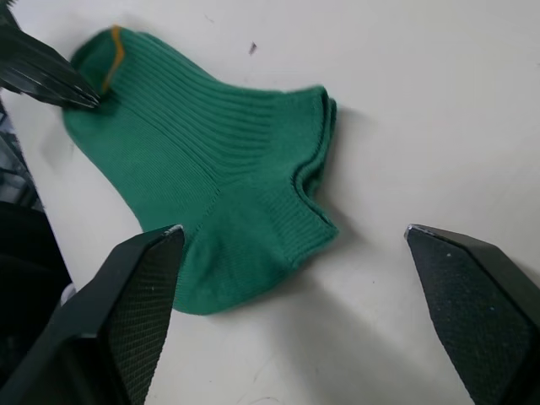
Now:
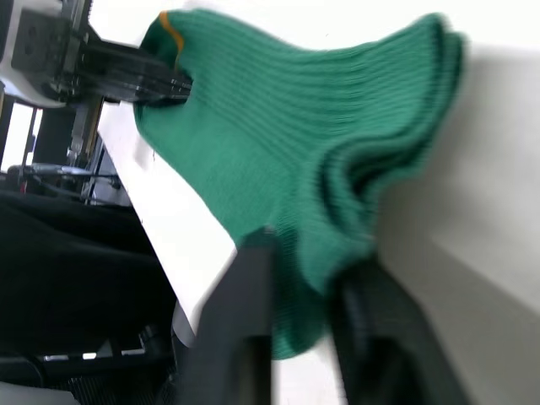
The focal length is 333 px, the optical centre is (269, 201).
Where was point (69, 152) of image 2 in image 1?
out of view
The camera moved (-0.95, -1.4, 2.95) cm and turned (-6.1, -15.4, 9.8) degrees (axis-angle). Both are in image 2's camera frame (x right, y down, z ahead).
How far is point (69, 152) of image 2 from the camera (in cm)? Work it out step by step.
Same point in image 1: out of view, so can't triangulate
Depth by eye ≈ 22.5 cm
